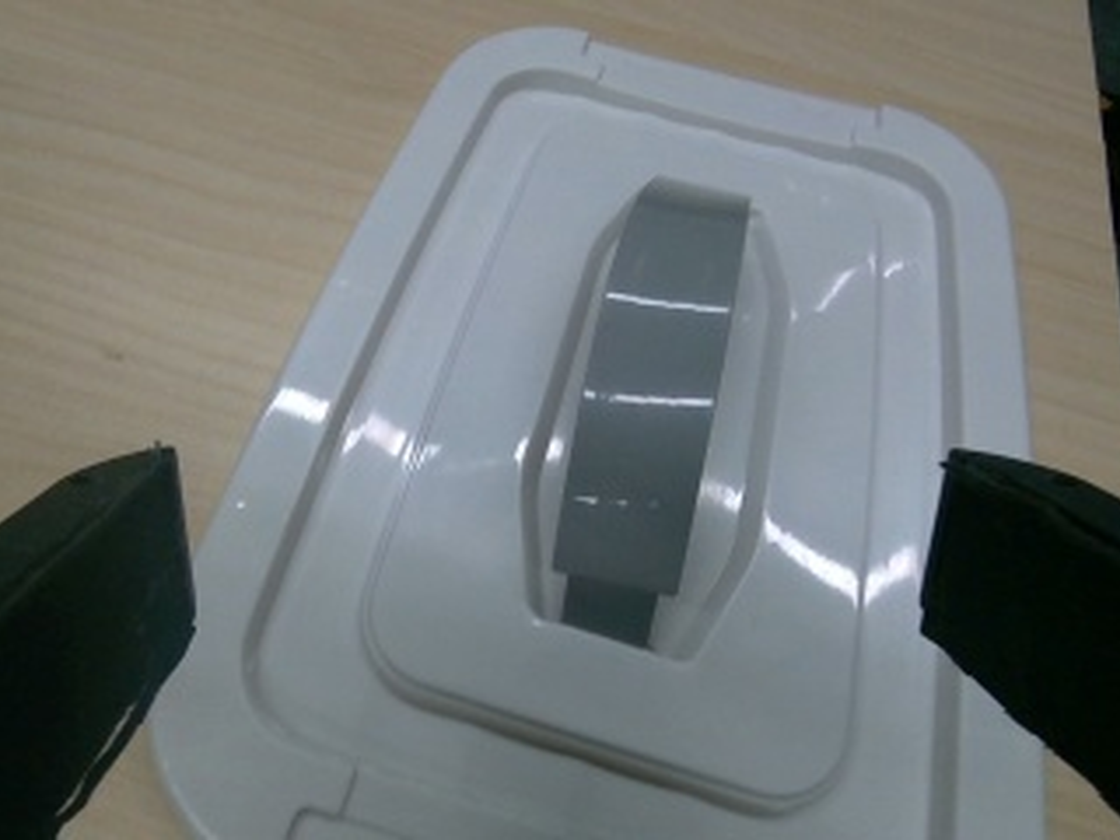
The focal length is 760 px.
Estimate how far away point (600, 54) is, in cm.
23.5
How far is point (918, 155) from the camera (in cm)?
22.1
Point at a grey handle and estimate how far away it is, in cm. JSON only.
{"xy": [659, 411], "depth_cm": 13.9}
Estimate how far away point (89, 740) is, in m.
0.07
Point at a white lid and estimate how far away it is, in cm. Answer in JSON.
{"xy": [449, 526], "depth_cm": 15.8}
